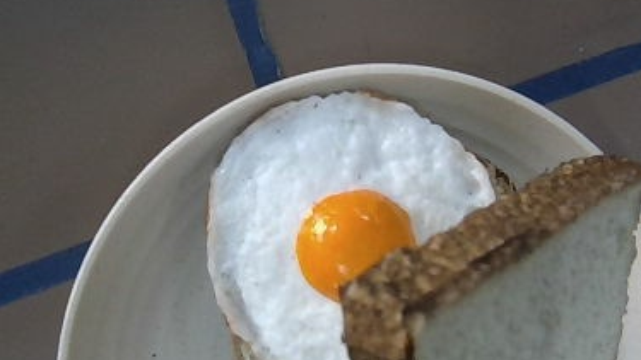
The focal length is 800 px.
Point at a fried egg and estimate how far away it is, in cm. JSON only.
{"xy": [344, 178], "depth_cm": 23.9}
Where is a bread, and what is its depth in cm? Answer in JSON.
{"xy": [484, 328], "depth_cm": 15.8}
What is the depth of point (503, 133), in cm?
25.5
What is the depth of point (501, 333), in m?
0.163
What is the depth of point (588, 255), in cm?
18.5
